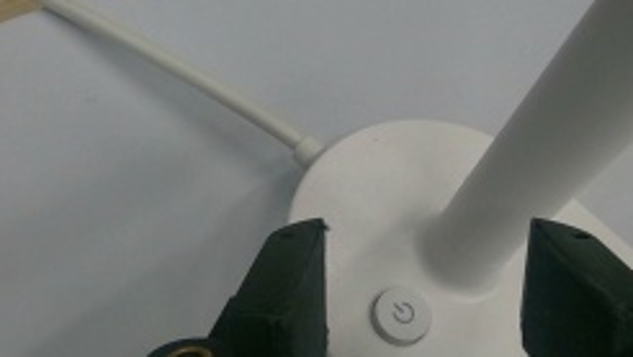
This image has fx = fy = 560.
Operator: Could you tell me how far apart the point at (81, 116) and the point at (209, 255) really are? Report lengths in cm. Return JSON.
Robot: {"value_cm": 6.7}
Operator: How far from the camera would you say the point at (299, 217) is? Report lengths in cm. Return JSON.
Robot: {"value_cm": 15.8}
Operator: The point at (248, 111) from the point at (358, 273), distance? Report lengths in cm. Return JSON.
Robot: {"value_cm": 7.4}
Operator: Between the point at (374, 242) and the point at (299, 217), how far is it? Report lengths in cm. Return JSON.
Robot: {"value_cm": 2.2}
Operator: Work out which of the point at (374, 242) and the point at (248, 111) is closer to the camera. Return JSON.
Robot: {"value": "point at (374, 242)"}
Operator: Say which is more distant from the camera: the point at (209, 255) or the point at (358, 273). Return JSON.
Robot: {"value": "point at (209, 255)"}
